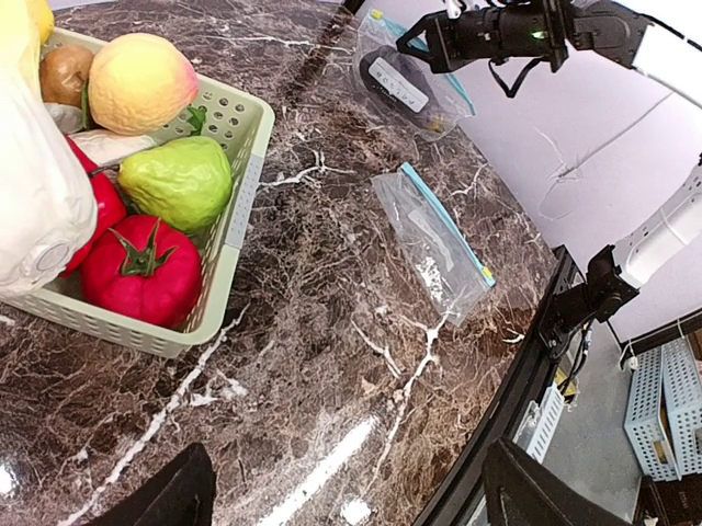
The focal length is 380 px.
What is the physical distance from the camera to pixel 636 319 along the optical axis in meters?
0.64

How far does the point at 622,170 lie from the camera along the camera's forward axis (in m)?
0.56

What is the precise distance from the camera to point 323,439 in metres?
0.28

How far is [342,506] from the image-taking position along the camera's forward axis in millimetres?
256

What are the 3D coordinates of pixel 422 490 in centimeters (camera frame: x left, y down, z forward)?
(-7.4, 20.6, 29.6)

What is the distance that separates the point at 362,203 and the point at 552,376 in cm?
37.3

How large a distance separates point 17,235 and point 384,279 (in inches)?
12.87

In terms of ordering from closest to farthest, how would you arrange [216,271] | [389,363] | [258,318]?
[216,271] → [258,318] → [389,363]

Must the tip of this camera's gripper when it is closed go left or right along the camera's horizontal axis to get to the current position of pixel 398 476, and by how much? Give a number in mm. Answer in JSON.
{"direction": "right", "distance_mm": 48}

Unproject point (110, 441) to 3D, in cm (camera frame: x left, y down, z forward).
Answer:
(15.2, 11.6, 19.7)

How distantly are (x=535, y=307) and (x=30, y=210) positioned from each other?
23.55 inches

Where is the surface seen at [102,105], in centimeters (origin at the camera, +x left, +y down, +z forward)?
(15.5, -10.3, 19.5)

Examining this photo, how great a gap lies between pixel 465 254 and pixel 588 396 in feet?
1.13

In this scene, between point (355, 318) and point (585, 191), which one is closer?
point (355, 318)

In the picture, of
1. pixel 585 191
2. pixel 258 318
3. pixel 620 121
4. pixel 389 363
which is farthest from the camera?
pixel 585 191

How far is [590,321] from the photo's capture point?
0.54 metres

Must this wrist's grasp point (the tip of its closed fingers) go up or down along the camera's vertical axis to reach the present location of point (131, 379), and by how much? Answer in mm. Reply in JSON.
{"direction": "down", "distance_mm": 25}

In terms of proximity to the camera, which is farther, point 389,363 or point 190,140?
point 389,363

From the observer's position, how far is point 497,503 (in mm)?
80

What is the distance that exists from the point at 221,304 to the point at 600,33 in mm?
376

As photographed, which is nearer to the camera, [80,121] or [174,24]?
[80,121]

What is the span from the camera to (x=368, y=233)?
0.40 metres

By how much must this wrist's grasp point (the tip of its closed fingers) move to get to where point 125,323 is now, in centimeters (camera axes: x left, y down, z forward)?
(11.0, -2.5, 7.2)

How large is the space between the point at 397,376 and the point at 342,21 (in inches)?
26.08

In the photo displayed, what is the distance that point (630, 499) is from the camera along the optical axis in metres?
0.47

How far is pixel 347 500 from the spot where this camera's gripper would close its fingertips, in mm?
215

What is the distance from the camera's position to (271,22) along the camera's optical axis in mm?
509
